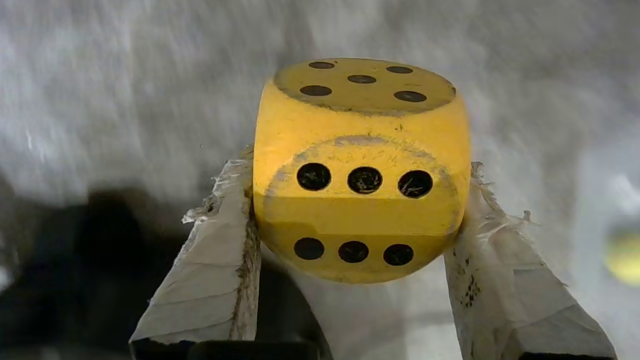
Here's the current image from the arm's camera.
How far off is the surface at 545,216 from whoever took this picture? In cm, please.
The surface at 545,216 sits about 49.2 cm away.

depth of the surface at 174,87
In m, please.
Its depth is about 0.403 m.

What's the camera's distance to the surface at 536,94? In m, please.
It's roughly 0.402 m from the lens.

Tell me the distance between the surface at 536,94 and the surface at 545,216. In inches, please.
Looks like 7.0 in.

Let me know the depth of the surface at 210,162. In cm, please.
I'd estimate 45.4 cm.

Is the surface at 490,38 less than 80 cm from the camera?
yep

